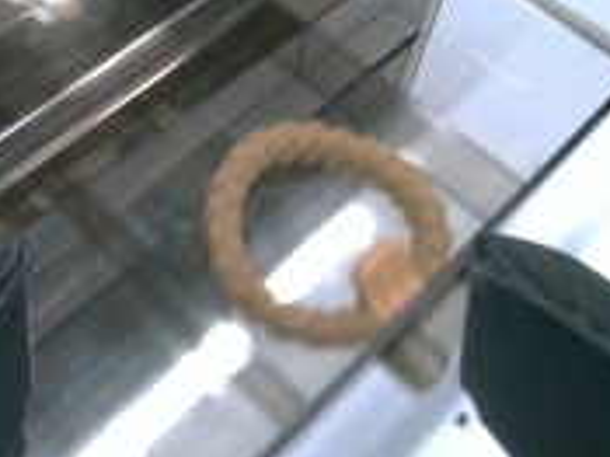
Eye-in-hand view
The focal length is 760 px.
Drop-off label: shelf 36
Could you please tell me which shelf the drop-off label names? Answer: Shelf 36
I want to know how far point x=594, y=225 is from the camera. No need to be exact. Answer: Point x=594, y=225 is at a depth of 28 centimetres.
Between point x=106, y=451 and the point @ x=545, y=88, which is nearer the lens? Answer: Of the point @ x=545, y=88 and point x=106, y=451, the shallower in depth is point x=106, y=451.
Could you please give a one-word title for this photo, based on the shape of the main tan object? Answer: Ring
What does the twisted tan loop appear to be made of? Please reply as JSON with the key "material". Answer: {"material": "rope"}
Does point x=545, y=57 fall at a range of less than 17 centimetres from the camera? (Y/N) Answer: N
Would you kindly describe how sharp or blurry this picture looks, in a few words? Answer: Rather soft and blurry
